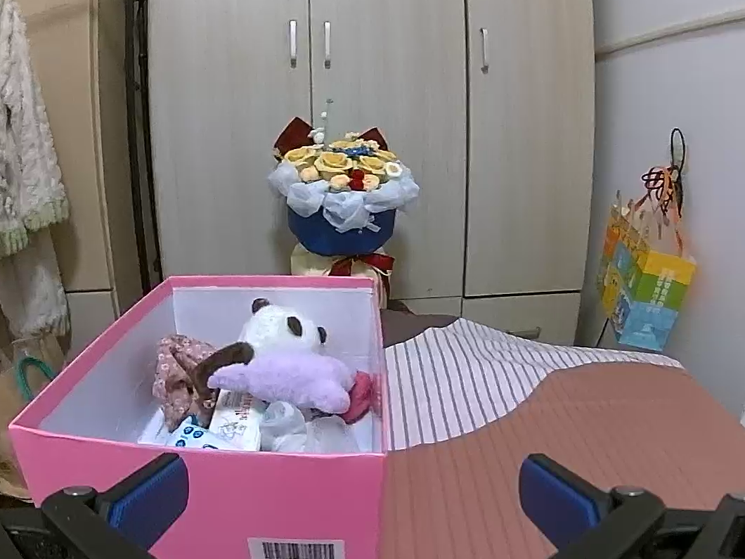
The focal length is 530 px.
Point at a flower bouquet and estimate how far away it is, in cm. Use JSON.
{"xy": [344, 189], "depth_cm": 86.6}
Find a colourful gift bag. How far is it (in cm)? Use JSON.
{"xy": [649, 265], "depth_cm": 81.8}
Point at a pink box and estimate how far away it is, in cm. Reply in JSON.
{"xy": [235, 491], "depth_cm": 23.9}
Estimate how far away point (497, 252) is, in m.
1.229
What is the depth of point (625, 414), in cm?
46.2
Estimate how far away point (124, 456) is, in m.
0.234
